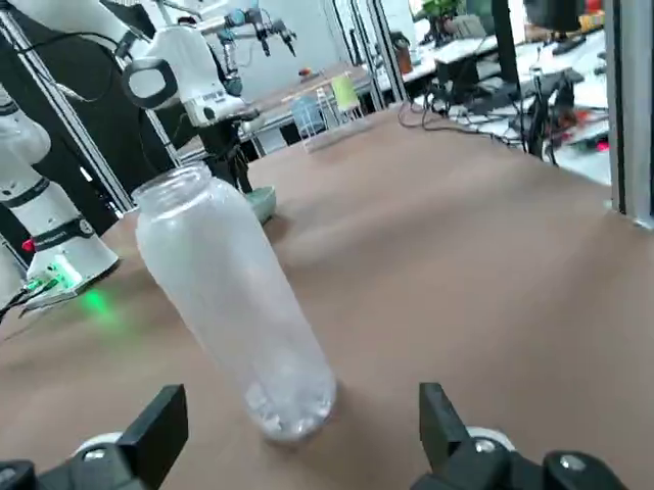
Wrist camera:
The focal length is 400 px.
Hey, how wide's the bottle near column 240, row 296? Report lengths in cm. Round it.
Probably around 8 cm.

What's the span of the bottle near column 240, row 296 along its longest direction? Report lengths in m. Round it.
Roughly 0.24 m.

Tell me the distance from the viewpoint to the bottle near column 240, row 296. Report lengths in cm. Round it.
28 cm from the camera.

